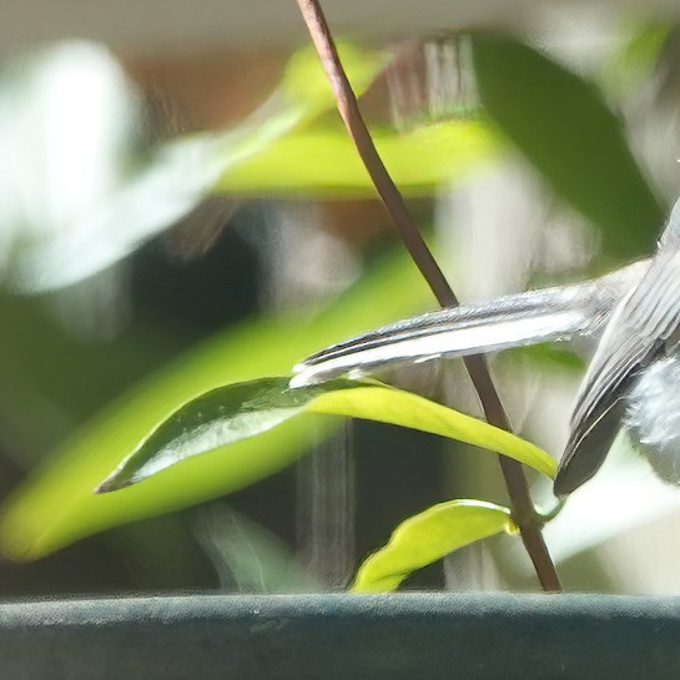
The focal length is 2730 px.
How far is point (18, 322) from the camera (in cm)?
35.9
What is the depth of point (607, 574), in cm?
37.3
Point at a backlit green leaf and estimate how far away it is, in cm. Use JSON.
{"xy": [162, 394], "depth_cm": 30.7}
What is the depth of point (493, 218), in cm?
39.1
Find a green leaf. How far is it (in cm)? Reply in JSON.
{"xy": [286, 407], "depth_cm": 26.6}
